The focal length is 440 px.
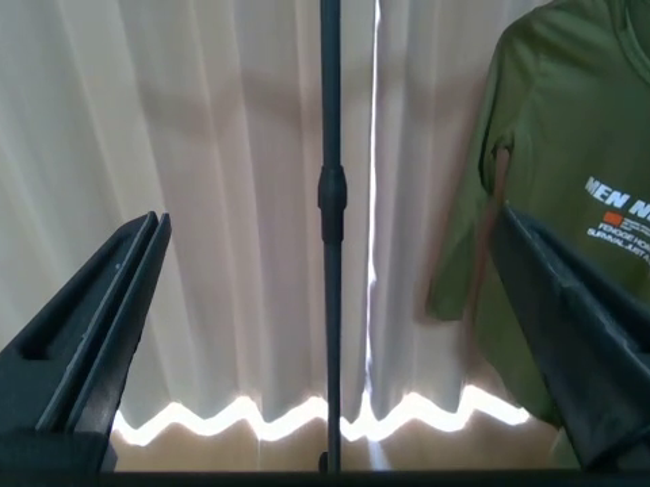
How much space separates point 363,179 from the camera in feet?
2.365

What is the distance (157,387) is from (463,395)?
0.712 metres

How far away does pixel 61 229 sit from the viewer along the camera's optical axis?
762 millimetres

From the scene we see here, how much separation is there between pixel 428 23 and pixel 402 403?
79.3 centimetres

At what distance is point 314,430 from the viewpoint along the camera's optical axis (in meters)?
1.029

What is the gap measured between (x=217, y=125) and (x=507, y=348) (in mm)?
556

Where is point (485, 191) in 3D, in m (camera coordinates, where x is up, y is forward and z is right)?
(0.070, 0.599, 0.212)

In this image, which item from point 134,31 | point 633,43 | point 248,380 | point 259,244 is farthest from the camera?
point 248,380

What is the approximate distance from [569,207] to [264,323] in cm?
58.7

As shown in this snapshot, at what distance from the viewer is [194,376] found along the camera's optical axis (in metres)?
0.983

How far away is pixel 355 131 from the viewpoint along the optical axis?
2.218 ft

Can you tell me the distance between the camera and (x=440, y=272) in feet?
2.313

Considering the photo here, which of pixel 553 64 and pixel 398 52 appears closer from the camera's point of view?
pixel 553 64

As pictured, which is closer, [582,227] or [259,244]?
[582,227]

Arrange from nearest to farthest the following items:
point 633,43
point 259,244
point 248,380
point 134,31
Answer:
1. point 633,43
2. point 134,31
3. point 259,244
4. point 248,380

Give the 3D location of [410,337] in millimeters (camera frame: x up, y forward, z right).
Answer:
(-194, 923, 176)

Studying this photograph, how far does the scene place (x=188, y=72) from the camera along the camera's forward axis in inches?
24.68

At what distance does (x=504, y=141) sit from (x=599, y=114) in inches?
4.11

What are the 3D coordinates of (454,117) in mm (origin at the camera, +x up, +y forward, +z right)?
(194, 682, 196)

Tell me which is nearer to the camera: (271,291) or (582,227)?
(582,227)

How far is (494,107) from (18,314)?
37.70 inches

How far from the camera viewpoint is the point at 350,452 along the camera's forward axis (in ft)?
3.303

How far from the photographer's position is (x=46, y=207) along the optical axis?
73.6cm
